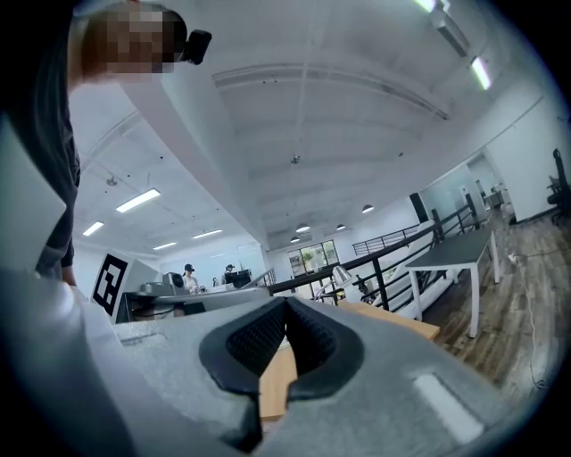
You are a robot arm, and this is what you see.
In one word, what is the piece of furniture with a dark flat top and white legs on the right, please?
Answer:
Table
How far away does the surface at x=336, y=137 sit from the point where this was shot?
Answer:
~2.78 metres
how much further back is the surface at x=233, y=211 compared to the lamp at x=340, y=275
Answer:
~1.66 metres
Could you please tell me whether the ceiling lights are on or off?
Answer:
The ceiling lights are on.
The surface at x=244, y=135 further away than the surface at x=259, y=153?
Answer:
Nope
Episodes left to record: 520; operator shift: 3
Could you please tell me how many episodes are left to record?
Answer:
There are 520 episodes left to record.
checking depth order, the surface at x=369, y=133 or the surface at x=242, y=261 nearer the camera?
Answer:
The surface at x=369, y=133
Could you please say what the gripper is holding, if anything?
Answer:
Nothing, it appears empty.
